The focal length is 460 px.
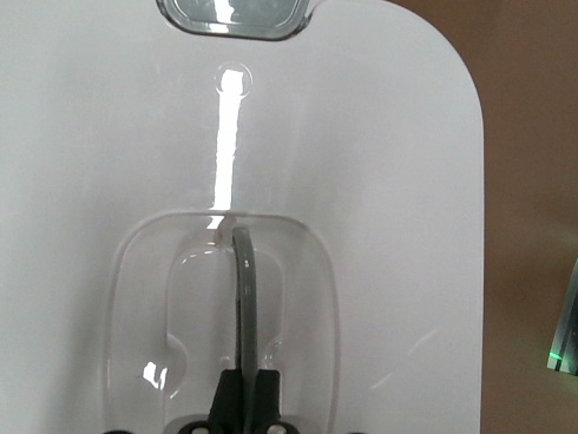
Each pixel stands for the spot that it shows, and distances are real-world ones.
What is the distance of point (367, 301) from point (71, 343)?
0.417 ft

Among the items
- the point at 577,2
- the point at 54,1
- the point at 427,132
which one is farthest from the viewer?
the point at 577,2

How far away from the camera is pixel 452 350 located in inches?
7.84

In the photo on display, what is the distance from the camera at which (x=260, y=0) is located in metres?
0.187

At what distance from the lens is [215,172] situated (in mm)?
197

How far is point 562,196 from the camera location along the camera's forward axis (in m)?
0.570

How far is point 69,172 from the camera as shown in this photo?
187 mm

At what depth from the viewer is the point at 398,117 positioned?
20.5 cm

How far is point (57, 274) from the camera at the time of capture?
185 mm

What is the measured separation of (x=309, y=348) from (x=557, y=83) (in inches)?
20.06

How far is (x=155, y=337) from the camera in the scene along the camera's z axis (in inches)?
7.61

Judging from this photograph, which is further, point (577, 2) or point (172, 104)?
point (577, 2)

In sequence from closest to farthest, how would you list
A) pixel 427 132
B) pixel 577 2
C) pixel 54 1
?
pixel 54 1
pixel 427 132
pixel 577 2

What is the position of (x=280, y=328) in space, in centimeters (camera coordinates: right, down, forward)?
(-0.4, 4.9, 20.0)

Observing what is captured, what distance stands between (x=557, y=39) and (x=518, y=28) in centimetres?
5.9

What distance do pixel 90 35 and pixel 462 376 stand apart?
21.0 cm

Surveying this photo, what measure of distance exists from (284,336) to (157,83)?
122 millimetres

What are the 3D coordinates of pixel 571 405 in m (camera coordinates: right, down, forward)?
(0.383, 0.255, 0.619)

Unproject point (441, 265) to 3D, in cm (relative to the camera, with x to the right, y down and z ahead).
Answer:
(6.8, 2.2, 20.4)

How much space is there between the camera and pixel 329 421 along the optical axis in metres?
0.193

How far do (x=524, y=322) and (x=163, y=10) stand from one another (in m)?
0.563

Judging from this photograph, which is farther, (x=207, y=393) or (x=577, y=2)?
(x=577, y=2)

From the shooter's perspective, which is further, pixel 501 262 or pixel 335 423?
pixel 501 262
